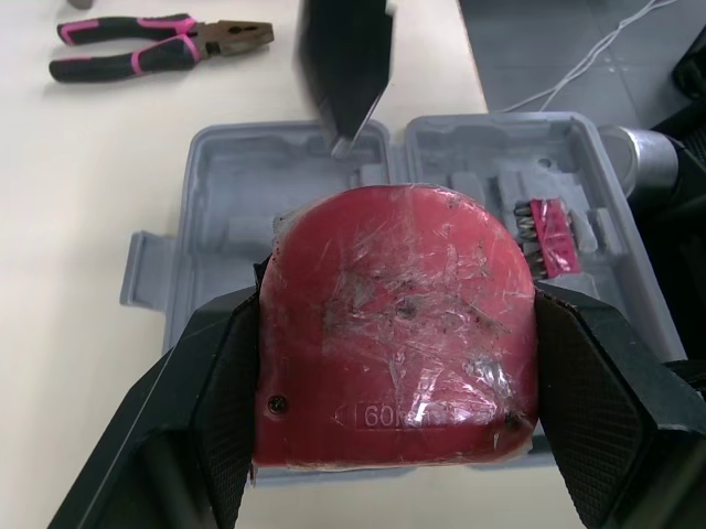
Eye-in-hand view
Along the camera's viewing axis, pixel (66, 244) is 24 cm out.
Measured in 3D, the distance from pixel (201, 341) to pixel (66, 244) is 22 cm.
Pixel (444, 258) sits 9 cm from the camera.
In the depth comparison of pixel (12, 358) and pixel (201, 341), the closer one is pixel (201, 341).
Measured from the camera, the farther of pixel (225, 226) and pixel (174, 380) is pixel (225, 226).
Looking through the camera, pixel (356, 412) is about 8 cm away.
